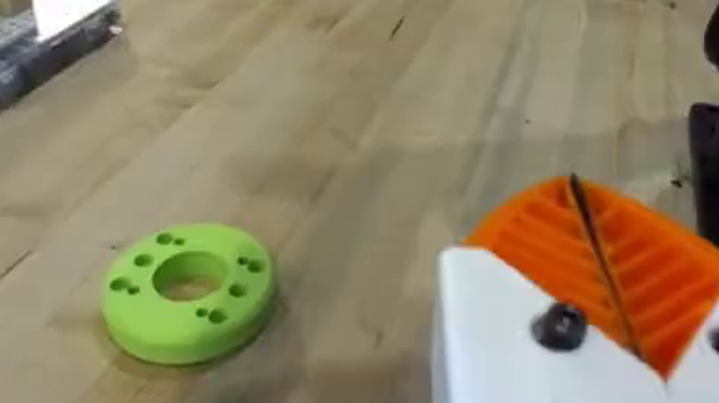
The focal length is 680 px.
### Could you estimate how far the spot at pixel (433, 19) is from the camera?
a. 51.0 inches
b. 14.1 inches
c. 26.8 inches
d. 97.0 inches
c. 26.8 inches

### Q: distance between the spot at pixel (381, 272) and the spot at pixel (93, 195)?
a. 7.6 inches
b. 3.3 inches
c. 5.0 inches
a. 7.6 inches

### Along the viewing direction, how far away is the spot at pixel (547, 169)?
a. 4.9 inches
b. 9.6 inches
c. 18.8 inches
c. 18.8 inches

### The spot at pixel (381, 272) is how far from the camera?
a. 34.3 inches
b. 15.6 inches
b. 15.6 inches

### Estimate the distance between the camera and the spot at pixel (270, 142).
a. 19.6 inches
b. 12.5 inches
a. 19.6 inches

